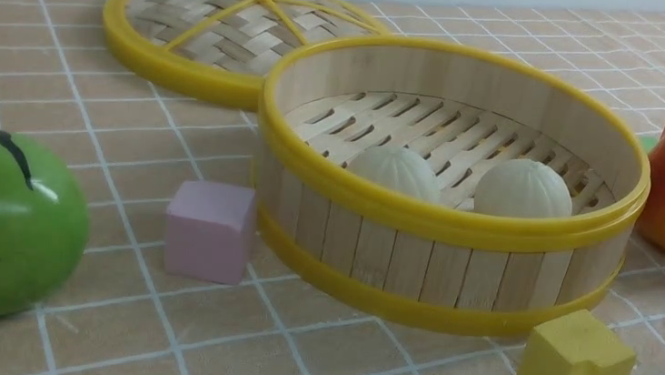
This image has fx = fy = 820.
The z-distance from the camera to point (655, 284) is 45 cm.
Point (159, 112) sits 54 cm from the camera.
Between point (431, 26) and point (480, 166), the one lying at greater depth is point (431, 26).
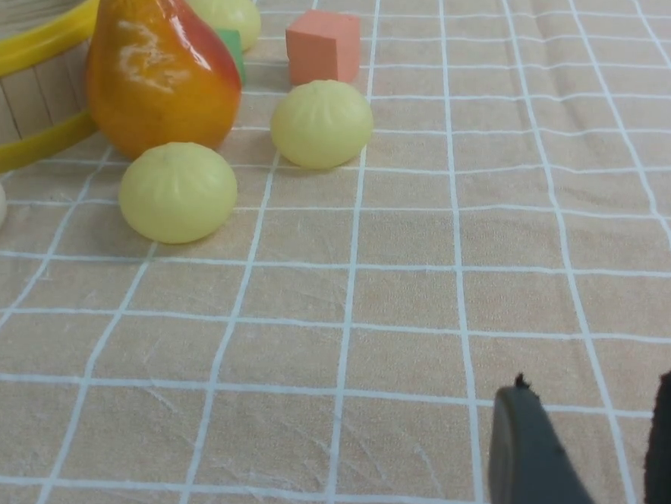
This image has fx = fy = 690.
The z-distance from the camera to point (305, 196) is 34 cm.
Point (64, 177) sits 36 cm from the camera.
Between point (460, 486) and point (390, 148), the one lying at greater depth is point (390, 148).
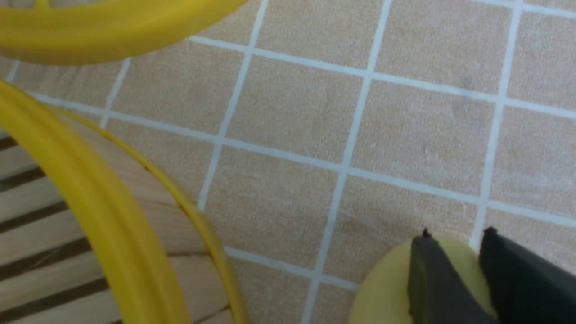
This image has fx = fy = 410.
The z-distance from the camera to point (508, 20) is 15 cm.
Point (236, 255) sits 14 cm from the camera.
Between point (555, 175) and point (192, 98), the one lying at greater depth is point (192, 98).
